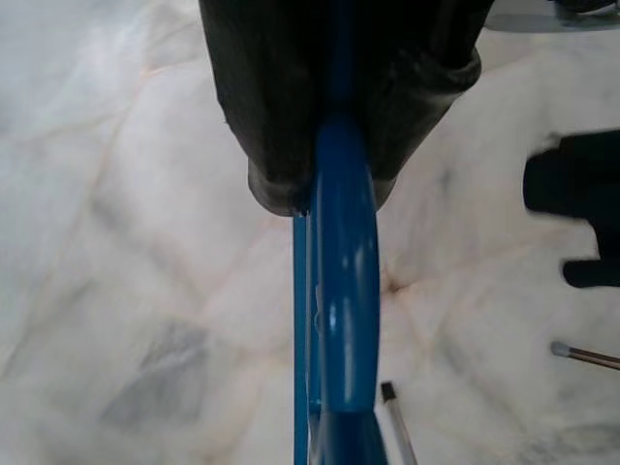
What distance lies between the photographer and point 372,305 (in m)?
0.059

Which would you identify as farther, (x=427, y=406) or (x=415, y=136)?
(x=427, y=406)

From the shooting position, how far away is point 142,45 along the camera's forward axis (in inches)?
22.52

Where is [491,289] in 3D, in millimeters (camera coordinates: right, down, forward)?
(352, 98, 737)

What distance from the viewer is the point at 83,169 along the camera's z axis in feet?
1.978

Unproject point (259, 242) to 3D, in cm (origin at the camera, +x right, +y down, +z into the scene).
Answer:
(-8.9, 0.6, 65.2)

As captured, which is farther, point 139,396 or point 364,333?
point 139,396

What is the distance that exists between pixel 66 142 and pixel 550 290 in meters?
0.921

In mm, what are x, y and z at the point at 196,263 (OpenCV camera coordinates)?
(-196, 42, 649)

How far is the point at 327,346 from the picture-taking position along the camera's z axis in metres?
0.060

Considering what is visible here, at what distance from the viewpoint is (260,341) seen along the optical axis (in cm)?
68.2

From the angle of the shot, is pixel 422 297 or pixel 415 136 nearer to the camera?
pixel 415 136

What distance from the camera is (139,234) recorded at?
0.631 metres

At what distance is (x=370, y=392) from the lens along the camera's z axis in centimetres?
6.1

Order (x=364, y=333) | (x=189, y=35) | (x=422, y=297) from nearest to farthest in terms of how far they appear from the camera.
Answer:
(x=364, y=333) < (x=189, y=35) < (x=422, y=297)

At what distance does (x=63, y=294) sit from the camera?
638 mm

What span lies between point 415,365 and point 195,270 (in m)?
0.451

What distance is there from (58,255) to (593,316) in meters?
1.026

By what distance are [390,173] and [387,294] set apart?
64.1cm

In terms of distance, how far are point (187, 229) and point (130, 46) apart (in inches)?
11.51

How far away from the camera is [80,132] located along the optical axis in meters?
0.589

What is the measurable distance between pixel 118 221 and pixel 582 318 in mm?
914

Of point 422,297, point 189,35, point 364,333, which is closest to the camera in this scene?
point 364,333
